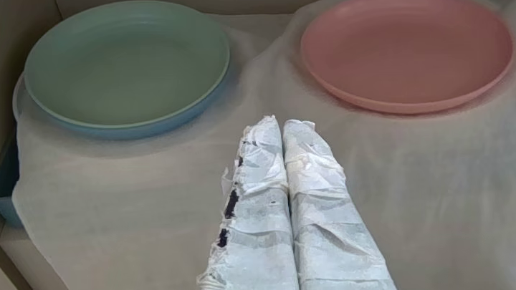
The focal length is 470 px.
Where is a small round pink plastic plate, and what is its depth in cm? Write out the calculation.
Location: (408, 48)
Edge pixels: (302, 51), (512, 51)
Size in the image = 512 − 302 = 210 px
Real size ≈ 19.7 cm
Depth = focal length × real size ÷ size in the image = 470 × 19.7 ÷ 210 = 44.1 cm
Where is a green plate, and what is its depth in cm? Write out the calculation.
Location: (128, 62)
Edge pixels: (25, 85), (227, 43)
Size in the image = √((227 − 25)² + (85 − 43)²) = 206 px
Real size ≈ 19.5 cm
Depth = focal length × real size ÷ size in the image = 470 × 19.5 ÷ 206 = 44.5 cm
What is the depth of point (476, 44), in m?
0.456
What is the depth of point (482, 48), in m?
0.450
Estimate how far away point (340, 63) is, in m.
0.468
